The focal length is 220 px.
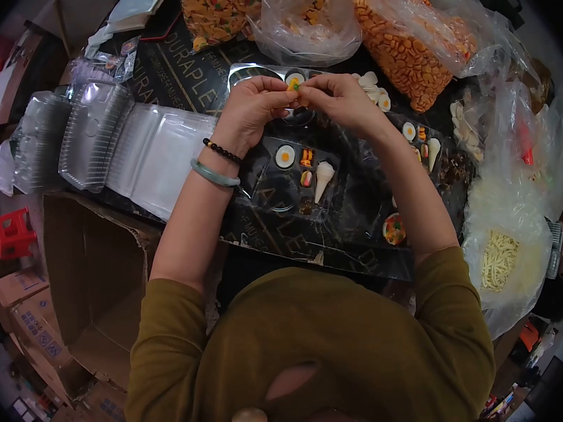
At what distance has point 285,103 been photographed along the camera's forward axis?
261 millimetres

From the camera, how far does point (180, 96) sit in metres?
0.320

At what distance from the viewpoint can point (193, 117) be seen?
330mm

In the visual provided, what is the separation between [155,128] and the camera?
0.317m

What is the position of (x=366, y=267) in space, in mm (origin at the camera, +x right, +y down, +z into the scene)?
(160, 105, 374)

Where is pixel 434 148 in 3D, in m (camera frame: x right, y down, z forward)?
(0.306, -0.124, 0.338)

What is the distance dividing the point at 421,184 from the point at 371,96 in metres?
0.195

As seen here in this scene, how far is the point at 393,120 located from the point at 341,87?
0.193 metres

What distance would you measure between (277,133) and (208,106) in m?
0.131

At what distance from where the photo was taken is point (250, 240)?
359mm

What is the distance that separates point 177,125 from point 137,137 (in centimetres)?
8.4

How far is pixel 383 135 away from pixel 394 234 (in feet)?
0.651

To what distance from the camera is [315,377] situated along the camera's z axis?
5.87 inches

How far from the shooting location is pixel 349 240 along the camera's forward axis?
36.8 cm

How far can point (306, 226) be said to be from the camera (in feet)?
1.186

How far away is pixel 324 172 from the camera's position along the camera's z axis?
33.1 centimetres

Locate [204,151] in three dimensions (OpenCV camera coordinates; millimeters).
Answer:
(-94, -73, 246)
